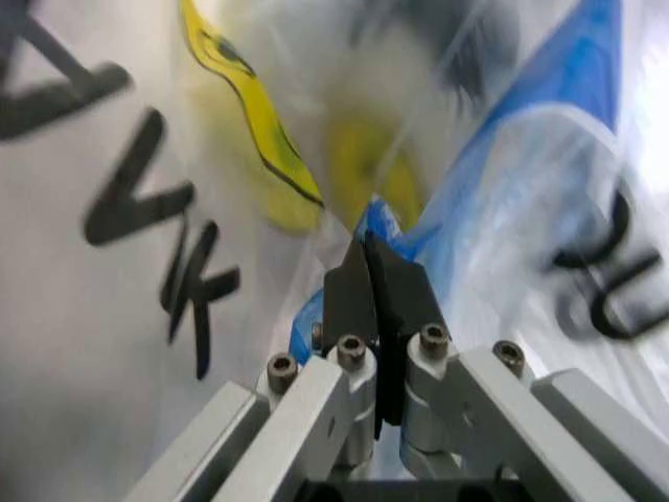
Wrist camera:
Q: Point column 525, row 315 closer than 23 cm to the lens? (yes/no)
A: yes
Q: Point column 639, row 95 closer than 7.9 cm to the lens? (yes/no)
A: no
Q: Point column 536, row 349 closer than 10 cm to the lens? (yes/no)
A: no
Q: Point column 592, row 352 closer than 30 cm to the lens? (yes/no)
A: yes
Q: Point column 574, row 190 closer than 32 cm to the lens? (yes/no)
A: yes
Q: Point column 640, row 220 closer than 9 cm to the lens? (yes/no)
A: no
